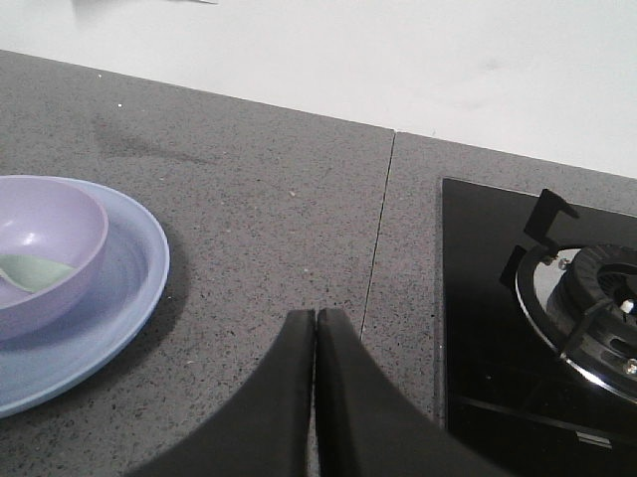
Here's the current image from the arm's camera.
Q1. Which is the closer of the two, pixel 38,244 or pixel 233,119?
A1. Pixel 38,244

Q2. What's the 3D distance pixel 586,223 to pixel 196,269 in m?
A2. Approx. 0.386 metres

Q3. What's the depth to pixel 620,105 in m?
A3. Approx. 0.564 metres

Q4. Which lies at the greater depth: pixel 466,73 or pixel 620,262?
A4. Pixel 466,73

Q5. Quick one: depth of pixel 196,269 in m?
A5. Approx. 0.381 metres

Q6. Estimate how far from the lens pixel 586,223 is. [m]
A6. Approx. 0.504 metres

